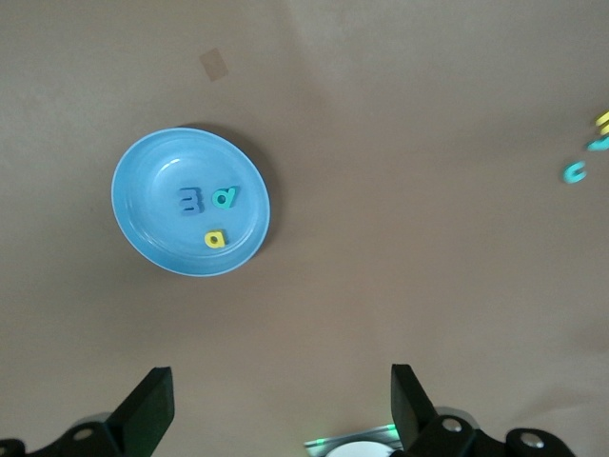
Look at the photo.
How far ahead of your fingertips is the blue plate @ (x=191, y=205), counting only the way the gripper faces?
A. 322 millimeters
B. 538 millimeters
A
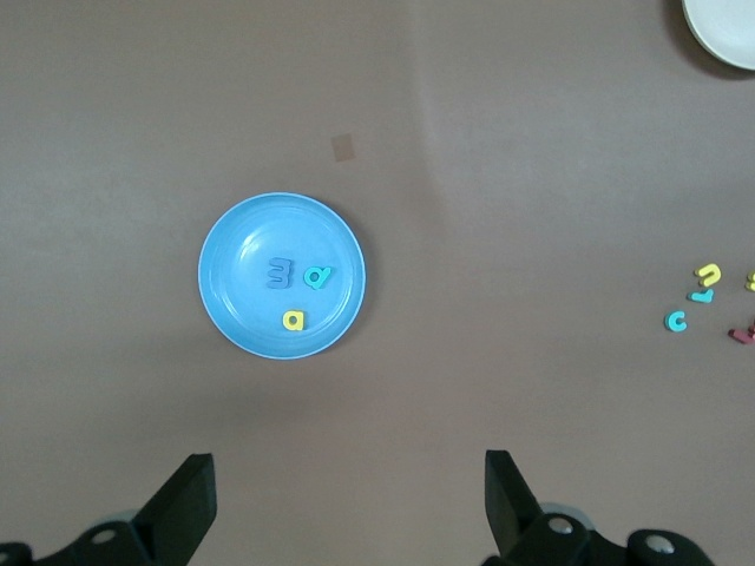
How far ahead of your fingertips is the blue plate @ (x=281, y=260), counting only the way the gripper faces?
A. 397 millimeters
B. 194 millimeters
A
